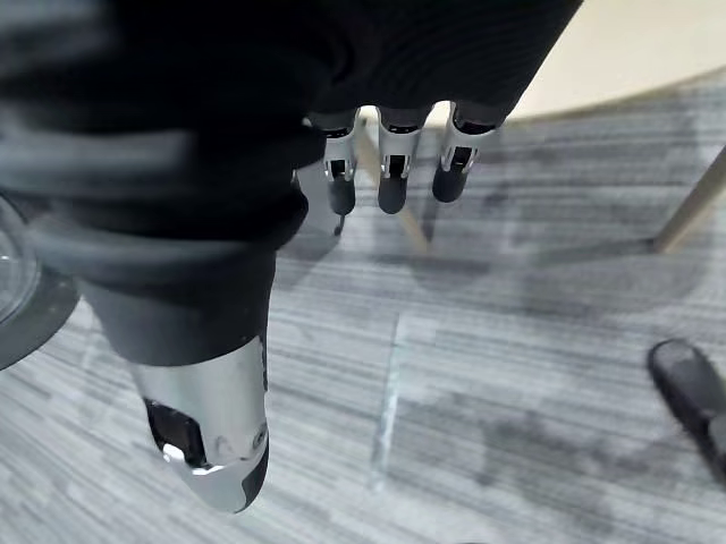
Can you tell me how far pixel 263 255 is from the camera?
0.227 feet

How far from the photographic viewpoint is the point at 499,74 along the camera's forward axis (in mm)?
63

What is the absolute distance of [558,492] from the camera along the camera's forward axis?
50.2 centimetres

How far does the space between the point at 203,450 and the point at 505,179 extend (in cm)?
68.8

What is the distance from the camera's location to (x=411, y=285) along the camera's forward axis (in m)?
0.677

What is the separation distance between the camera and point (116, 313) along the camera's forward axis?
0.222 feet

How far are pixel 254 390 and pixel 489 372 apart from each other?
564 millimetres

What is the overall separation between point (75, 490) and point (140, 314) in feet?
4.189

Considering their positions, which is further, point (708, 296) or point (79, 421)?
point (79, 421)

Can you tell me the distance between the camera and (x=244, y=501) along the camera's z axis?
113mm

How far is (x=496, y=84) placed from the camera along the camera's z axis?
6.6 cm

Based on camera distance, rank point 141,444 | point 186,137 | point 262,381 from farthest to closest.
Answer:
point 141,444, point 262,381, point 186,137

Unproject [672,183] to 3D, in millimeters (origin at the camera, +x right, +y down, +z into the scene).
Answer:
(498, -158, 533)

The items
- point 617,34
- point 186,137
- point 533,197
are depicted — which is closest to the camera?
point 186,137

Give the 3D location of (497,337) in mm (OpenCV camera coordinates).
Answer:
(246, 90, 588)

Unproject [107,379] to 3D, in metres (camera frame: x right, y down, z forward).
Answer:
(-0.718, 0.277, 1.001)

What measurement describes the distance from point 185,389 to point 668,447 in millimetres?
638

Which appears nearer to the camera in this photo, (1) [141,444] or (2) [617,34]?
(2) [617,34]

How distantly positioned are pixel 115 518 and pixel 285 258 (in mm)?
786

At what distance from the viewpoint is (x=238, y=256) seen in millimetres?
65

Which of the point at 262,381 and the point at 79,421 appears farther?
the point at 79,421

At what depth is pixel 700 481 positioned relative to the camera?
0.439 meters
